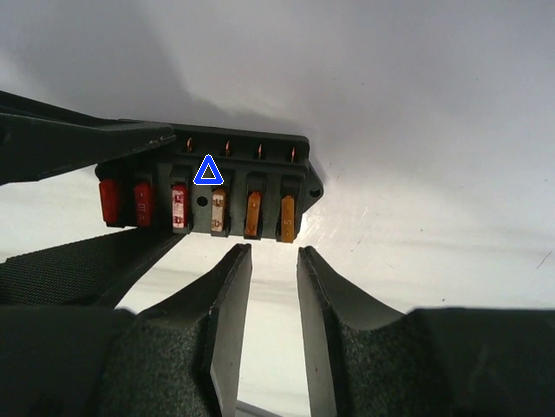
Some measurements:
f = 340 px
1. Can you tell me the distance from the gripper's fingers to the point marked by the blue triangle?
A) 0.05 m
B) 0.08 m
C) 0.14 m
A)
